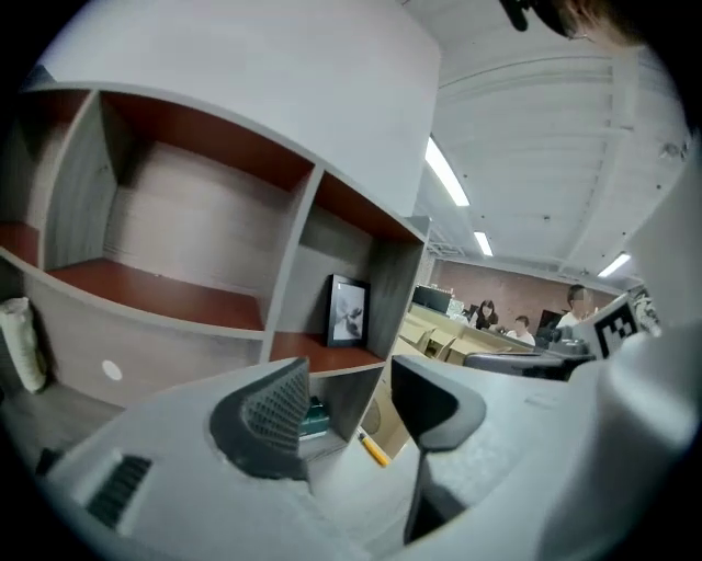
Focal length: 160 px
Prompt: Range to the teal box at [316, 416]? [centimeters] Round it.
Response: Its depth is about 34 centimeters.

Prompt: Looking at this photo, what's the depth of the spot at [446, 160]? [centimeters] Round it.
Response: About 126 centimeters from the camera.

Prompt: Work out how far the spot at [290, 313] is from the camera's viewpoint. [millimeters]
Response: 321 millimeters, roughly.

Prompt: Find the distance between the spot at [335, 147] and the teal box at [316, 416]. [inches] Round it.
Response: It's about 25 inches.

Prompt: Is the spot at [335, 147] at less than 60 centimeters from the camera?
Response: yes

